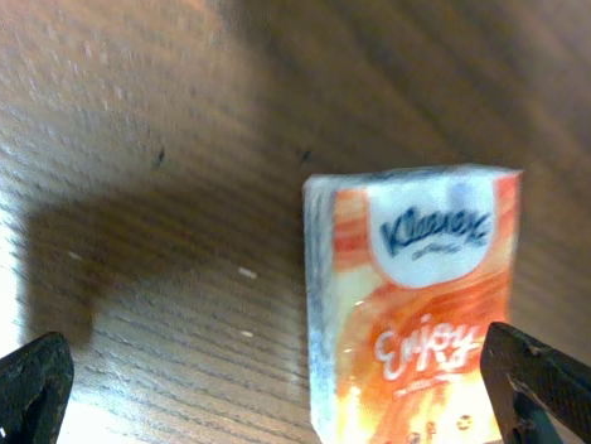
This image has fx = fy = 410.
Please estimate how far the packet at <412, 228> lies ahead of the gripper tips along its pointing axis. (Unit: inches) 0.5 inches in the pointing direction.
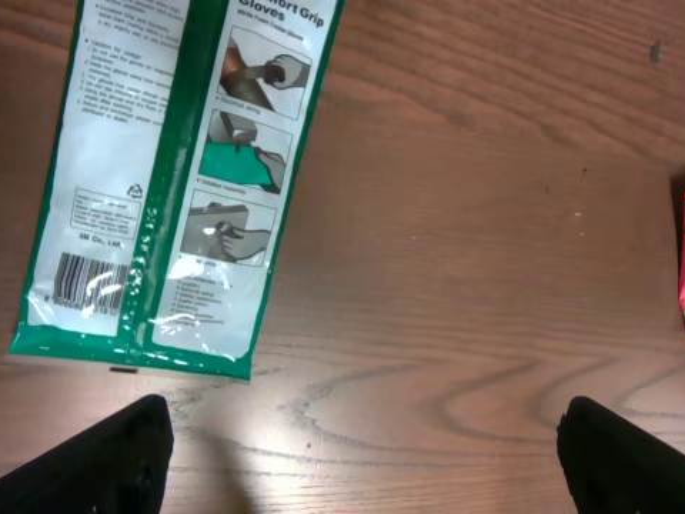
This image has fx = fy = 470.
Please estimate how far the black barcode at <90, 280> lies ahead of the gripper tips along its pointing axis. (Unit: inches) 6.3 inches in the pointing direction.
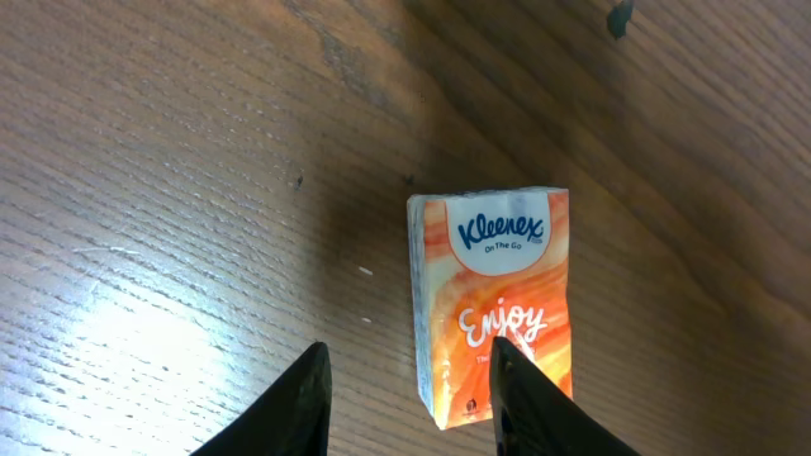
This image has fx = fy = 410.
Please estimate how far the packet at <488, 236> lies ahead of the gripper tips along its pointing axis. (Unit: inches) 1.7 inches in the pointing direction.
